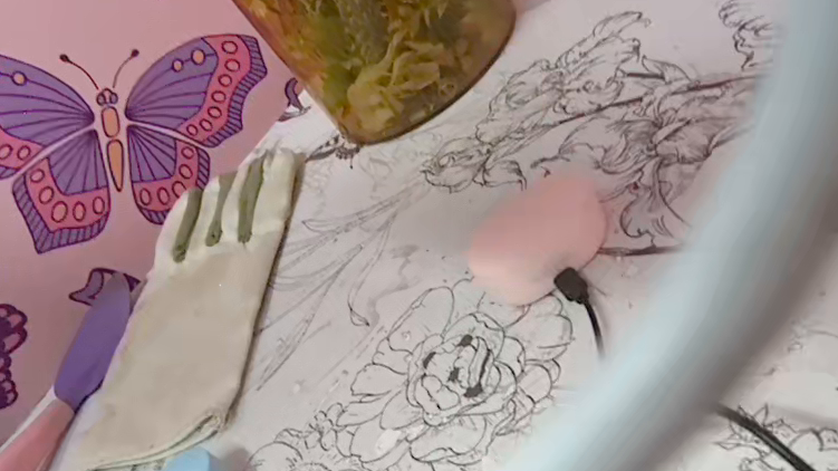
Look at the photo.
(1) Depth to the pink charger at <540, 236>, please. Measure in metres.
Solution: 0.305 metres.
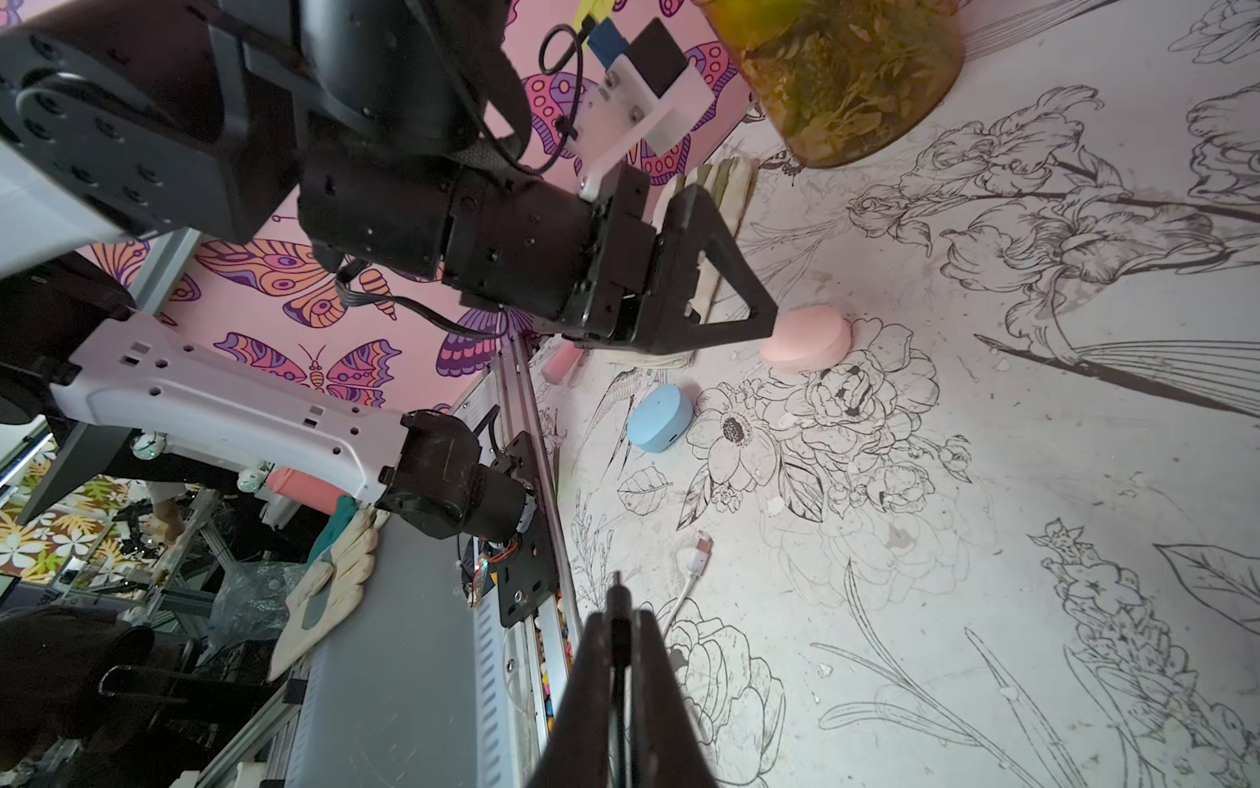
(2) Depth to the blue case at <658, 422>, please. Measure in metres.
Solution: 0.365 metres.
